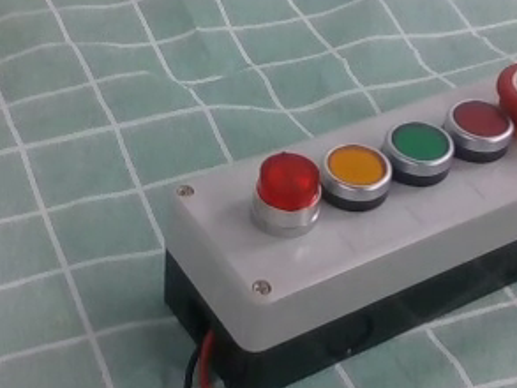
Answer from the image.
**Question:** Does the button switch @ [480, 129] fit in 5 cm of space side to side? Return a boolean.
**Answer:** True

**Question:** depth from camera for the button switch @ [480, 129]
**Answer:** 450 mm.

